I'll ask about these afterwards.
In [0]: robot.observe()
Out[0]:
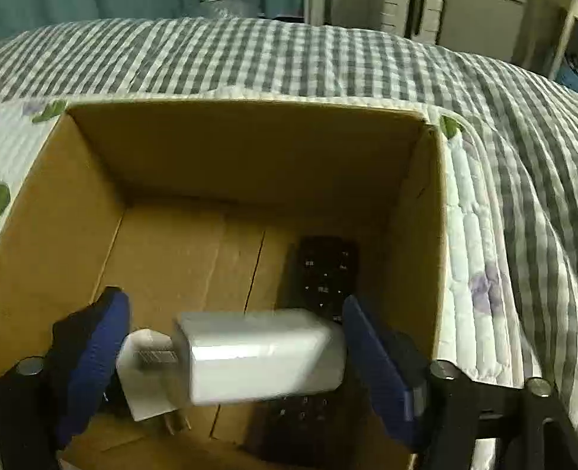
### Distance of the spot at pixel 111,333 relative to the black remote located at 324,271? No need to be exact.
162 millimeters

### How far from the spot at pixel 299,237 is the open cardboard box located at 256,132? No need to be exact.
90 millimeters

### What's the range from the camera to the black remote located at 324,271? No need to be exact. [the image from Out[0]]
235 millimeters

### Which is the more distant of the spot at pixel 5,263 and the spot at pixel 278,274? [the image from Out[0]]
the spot at pixel 278,274

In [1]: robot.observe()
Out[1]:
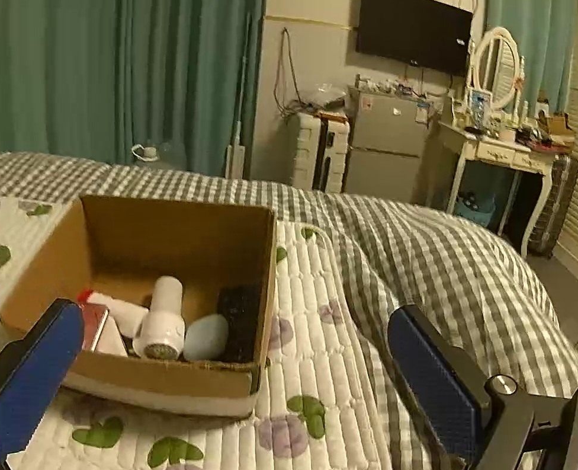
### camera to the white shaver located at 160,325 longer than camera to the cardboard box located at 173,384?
yes

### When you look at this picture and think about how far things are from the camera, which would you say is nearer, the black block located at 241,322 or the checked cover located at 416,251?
the black block

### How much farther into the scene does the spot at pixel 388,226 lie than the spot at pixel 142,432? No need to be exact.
251 millimeters

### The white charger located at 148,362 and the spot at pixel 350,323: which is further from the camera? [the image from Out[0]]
the white charger located at 148,362

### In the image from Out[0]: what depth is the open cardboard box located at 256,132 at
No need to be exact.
193 millimeters

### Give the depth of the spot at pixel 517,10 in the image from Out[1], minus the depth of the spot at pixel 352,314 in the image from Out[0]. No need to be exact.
1592 millimeters

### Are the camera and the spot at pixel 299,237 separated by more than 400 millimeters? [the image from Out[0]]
no

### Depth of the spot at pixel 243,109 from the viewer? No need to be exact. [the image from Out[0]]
179 millimeters

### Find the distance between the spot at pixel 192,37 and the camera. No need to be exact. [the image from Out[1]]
1930 millimeters

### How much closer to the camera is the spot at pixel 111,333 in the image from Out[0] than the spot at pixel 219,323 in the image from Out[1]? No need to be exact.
251 millimeters

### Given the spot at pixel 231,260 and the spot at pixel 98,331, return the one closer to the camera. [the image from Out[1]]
the spot at pixel 98,331

